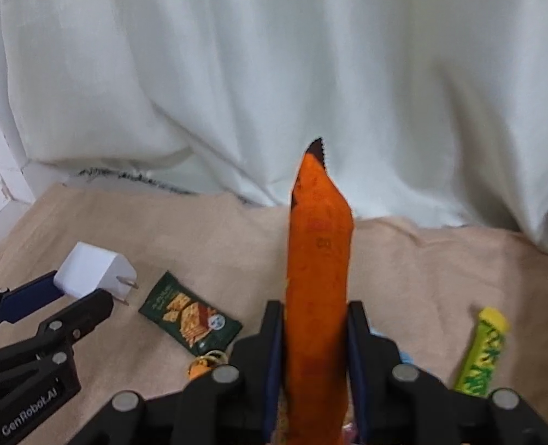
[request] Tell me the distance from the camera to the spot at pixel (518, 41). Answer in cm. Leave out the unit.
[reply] 15.8
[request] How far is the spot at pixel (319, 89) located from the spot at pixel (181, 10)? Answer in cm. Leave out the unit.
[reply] 15.3
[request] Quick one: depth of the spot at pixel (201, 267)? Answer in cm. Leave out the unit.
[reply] 32.8
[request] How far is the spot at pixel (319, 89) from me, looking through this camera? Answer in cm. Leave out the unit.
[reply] 30.2
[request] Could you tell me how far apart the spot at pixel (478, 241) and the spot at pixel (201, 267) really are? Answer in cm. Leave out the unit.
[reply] 28.4
